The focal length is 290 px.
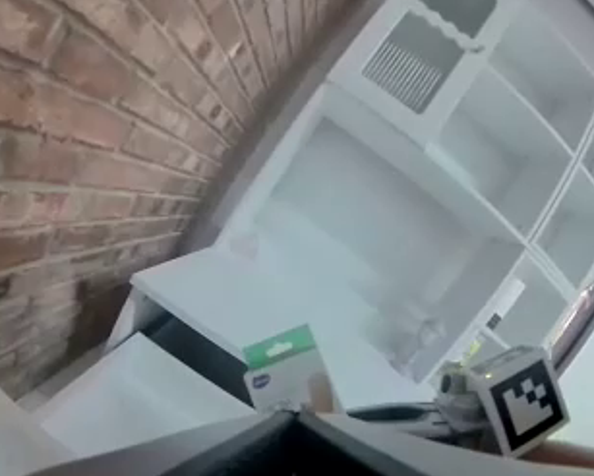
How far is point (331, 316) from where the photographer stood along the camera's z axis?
850mm

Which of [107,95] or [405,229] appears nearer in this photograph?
[107,95]

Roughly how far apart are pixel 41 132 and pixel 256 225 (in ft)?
2.511

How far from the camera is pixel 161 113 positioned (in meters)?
0.425

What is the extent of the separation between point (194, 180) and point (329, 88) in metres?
0.414

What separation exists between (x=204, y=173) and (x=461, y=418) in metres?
0.741

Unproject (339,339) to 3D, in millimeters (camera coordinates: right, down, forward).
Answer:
(109, 254, 699)

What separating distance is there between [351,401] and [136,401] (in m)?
0.362

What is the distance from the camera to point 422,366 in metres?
0.756

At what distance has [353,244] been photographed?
0.995 meters

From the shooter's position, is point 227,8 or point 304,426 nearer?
point 304,426

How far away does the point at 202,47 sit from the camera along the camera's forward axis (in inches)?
15.97

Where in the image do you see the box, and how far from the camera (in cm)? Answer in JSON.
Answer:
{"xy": [281, 362], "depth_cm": 23.7}

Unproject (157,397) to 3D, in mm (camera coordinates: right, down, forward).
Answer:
(-243, 274, 429)

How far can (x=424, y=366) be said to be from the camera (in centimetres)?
75.5

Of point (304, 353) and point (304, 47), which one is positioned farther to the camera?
point (304, 47)

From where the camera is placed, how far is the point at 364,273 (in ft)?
3.282

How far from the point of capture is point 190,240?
93.8 centimetres
